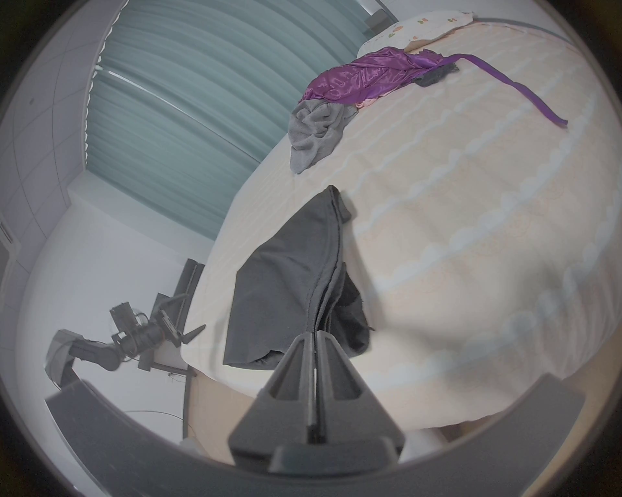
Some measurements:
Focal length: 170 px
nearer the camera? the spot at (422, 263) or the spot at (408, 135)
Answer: the spot at (422, 263)
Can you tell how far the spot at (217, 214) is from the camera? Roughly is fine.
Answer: 213 centimetres
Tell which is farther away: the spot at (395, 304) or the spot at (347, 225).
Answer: the spot at (347, 225)
